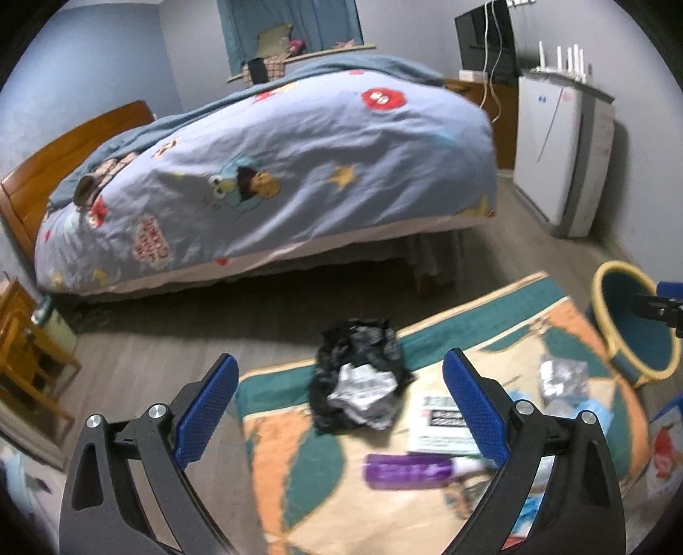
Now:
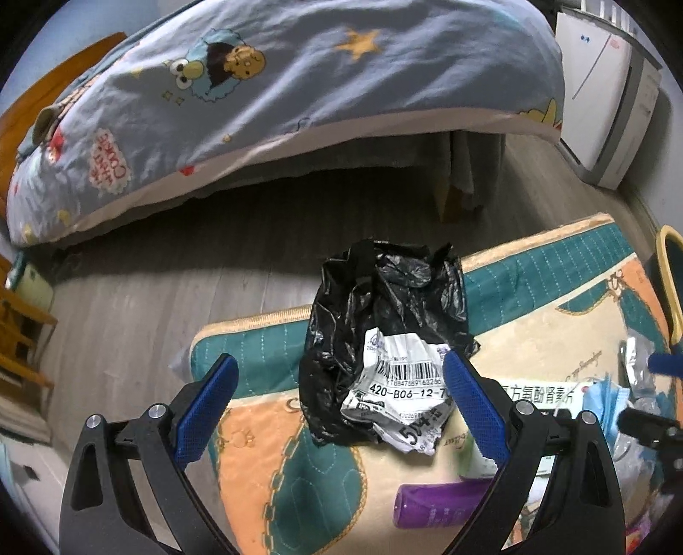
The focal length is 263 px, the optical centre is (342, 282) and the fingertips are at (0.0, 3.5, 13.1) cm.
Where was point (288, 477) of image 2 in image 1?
[300, 457]
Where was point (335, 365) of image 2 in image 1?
[327, 384]
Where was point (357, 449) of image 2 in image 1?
[342, 437]
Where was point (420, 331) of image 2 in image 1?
[374, 365]
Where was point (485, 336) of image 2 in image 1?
[419, 371]
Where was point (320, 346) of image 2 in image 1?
[319, 375]
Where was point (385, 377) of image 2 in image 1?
[353, 387]
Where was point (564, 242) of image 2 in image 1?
[491, 303]
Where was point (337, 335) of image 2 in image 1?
[328, 368]
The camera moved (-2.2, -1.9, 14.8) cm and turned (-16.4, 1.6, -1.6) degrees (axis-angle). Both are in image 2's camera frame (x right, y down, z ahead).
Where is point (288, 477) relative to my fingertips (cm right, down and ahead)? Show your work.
In image 1: (300, 457)
Lens distortion: large, but it has little effect on this depth
Corrected for the turn = (300, 457) rotated by (16.4, -1.6, 1.6) degrees = (295, 363)
Disparity in y = 363 - 477 = -114 px
Pixels from centre = 363 - 282 = 81 px
Depth = (focal length * move down - pixels from centre * move ahead) / disparity = (263 * (-1.9) - 81 * 14.8) / (-114) = (-499.7 - 1198.8) / (-114) = -1698.5 / (-114) = 14.9 cm
Right of the camera: about -3.9 cm
Down from the camera: about 14.2 cm
Offset = (right, down, depth) - fingertips = (-3.9, 14.2, 14.9) - (0.0, 3.5, 13.1) = (-3.9, 10.7, 1.8) cm
If I closed now, would that point be between the fingertips? no
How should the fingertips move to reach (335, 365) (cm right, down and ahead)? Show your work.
In image 1: (327, 384)
Lens distortion: too large to triangulate
Depth by eye: about 13.6 cm
Right of the camera = (x - centre x) * depth / focal length = (335 - 342) * 13.6 / 263 = -0.4 cm
Down from the camera = (y - centre y) * depth / focal length = (365 - 282) * 13.6 / 263 = 4.3 cm
Offset = (right, down, depth) - fingertips = (-0.4, 4.3, 13.6) - (0.0, 3.5, 13.1) = (-0.4, 0.8, 0.5) cm
If I closed now, would that point be between the fingertips? maybe
